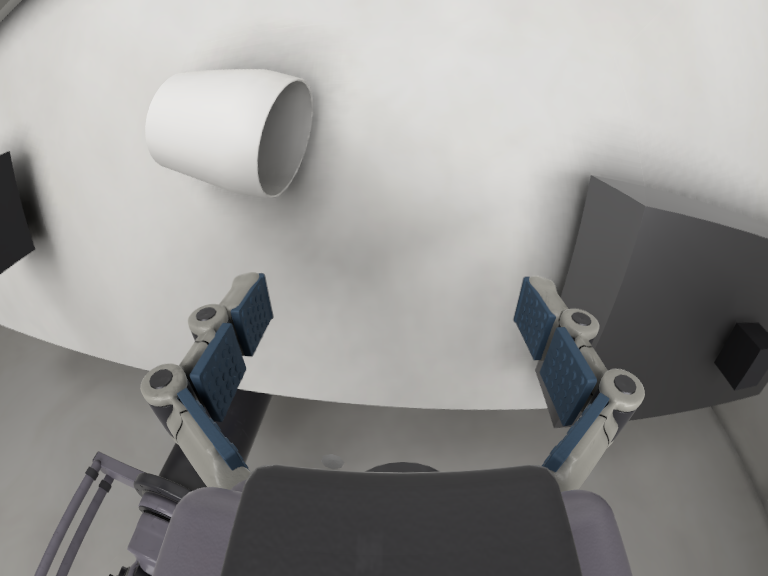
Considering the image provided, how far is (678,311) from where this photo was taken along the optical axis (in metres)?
0.149

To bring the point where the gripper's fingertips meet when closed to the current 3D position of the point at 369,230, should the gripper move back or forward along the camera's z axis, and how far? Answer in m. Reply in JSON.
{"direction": "forward", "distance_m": 0.083}

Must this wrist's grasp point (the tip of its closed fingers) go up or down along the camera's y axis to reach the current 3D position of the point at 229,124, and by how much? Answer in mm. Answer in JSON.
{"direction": "up", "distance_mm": 76}

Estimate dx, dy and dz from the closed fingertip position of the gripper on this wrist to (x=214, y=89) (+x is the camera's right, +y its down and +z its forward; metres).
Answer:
(-0.084, -0.097, -0.012)

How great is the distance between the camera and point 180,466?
0.364 m

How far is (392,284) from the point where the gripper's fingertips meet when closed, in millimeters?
103

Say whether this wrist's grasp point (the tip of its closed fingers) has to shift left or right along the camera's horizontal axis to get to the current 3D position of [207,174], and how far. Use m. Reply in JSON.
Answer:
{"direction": "left", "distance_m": 0.092}

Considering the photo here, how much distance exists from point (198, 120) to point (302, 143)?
2.87 inches

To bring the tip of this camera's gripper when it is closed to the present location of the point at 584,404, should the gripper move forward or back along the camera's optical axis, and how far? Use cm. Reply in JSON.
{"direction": "back", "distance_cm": 4.6}

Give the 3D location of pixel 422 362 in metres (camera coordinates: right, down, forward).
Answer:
(0.032, 0.062, 0.280)

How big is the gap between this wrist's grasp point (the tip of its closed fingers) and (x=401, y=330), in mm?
128

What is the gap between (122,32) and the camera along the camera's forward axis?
5.83 inches

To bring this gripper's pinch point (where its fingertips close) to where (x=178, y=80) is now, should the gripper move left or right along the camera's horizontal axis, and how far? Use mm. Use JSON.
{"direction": "left", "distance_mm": 112}

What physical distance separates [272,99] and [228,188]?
0.052 metres

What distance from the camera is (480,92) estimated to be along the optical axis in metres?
0.171

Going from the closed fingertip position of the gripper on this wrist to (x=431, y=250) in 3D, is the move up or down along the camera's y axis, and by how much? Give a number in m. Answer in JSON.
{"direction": "up", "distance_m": 0.029}

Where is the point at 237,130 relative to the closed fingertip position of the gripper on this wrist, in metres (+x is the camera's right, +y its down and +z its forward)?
(-0.069, -0.073, -0.011)

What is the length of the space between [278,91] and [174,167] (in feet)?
0.245

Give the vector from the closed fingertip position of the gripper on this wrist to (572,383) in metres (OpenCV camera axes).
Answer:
(0.054, 0.026, -0.049)

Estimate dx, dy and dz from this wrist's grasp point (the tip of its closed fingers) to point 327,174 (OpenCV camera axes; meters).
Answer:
(-0.040, -0.075, 0.065)
